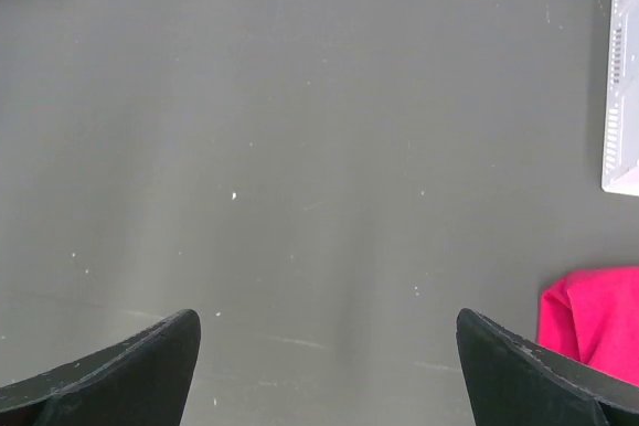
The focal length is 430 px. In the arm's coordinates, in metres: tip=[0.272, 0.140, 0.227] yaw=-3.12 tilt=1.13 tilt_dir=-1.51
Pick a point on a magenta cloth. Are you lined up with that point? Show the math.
Magenta cloth: pixel (620, 321)
Where the gripper would land if lowered vertically: (351, 349)
Offset right in the picture ≈ 0.193 m
Offset up in the picture ≈ 0.015 m
Picture right, in the arm's axes = (cos(yaw), sin(yaw)) = (cos(-3.12), sin(-3.12)) = (-1.000, -0.022)
Picture up, in the arm's axes = (-sin(yaw), cos(yaw)) = (0.022, -1.000)
Move = offset right * picture right + offset up * picture up = 0.193 * (-1.000, -0.022) + 0.015 * (0.022, -1.000) = (-0.193, -0.019) m
New position = tip + move = (0.272, 0.140) + (-0.193, -0.019) = (0.079, 0.121) m
Length of the move = sqrt((-0.193)^2 + (-0.019)^2) = 0.194 m
Lined up (within 0.02 m)? 0.194 >= 0.02, so no
